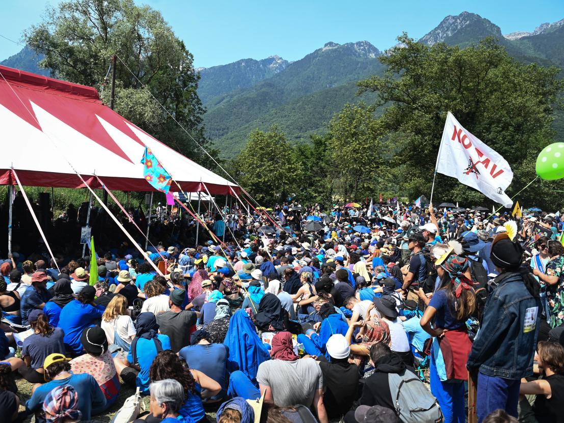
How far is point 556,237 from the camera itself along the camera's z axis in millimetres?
10631

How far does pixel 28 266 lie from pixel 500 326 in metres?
6.76

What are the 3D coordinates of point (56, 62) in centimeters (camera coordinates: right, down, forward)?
(-1373, -909, 2534)

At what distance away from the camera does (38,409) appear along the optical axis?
11.6 feet

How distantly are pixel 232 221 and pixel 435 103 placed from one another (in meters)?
20.4

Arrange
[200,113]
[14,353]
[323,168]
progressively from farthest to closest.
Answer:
1. [323,168]
2. [200,113]
3. [14,353]

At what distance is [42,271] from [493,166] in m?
7.91

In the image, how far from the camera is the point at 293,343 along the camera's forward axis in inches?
218

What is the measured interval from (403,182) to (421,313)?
3147 centimetres

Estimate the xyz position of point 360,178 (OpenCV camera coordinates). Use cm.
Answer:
(638, -273, 3457)

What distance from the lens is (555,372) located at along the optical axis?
359 cm

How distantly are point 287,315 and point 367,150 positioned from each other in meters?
28.8

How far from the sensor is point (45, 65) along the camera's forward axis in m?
25.3

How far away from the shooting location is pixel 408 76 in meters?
32.9

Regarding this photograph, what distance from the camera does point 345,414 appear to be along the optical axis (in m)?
3.96

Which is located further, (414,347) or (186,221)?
(186,221)

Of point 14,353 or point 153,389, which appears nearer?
point 153,389

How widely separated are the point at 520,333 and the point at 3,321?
6043 millimetres

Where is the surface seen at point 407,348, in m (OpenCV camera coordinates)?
(1.36, 1.48, 4.61)

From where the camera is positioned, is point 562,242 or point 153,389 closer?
point 153,389

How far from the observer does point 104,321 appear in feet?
16.7

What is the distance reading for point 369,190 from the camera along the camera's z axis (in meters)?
36.0

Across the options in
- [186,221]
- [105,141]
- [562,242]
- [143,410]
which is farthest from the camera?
[186,221]
